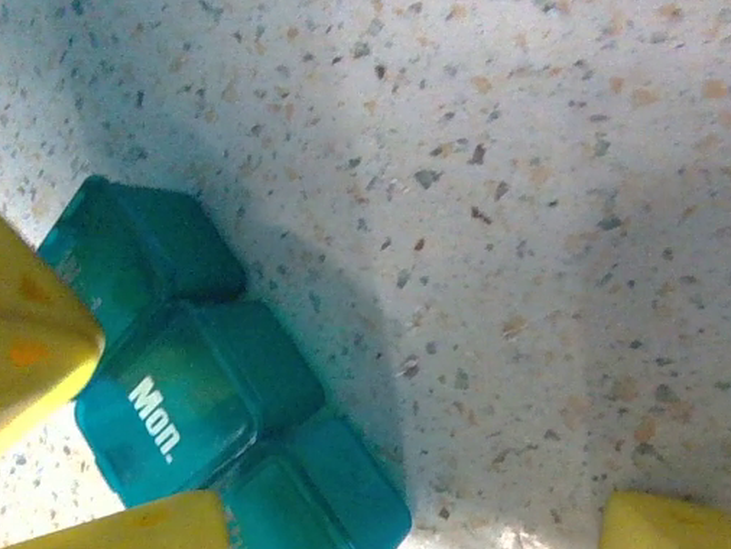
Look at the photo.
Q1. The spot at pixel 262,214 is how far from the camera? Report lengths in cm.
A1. Approximately 11.7 centimetres

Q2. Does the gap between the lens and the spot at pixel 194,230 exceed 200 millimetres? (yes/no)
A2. No

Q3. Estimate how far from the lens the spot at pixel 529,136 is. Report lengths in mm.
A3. Approximately 91 millimetres

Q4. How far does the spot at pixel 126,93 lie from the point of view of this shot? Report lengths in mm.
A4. Approximately 134 millimetres

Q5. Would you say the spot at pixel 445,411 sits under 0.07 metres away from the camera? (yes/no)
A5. No

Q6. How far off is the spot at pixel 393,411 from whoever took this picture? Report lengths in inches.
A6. Approximately 4.1 inches

